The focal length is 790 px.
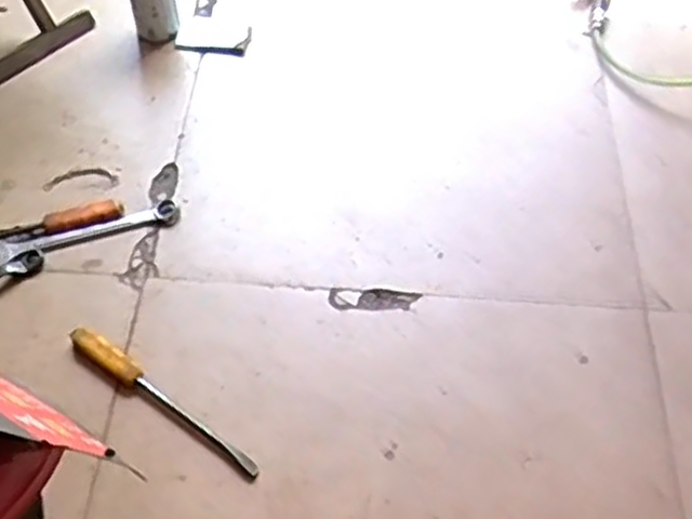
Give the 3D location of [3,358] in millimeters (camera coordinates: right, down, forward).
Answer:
(-374, 108, 866)

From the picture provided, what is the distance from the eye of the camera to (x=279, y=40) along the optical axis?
1.186 metres

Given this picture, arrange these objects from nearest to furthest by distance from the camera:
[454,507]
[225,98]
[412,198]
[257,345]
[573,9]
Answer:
[454,507] < [257,345] < [412,198] < [225,98] < [573,9]

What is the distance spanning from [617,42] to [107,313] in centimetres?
105.2

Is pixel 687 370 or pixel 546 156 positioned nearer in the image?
pixel 687 370

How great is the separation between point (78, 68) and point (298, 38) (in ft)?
1.058

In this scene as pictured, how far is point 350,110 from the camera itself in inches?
45.12

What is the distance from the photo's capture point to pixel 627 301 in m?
0.937

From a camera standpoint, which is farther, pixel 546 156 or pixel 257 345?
pixel 546 156

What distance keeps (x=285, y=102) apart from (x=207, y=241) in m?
0.308

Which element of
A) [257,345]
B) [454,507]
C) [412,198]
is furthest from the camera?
[412,198]

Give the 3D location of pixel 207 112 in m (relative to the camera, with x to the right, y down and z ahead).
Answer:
(-0.196, -0.206, 1.110)

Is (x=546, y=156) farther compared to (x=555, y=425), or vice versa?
(x=546, y=156)

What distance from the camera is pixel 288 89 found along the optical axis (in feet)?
3.859

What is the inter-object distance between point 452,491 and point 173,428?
29.6 centimetres

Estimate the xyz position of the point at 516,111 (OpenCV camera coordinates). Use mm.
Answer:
(245, -212, 1127)

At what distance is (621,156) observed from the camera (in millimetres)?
1063

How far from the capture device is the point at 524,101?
3.766 ft

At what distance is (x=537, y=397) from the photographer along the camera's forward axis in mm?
857

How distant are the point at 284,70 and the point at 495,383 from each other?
58.7 centimetres

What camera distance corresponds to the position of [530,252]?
978mm

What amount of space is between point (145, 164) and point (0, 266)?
8.78 inches

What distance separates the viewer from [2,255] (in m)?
0.946
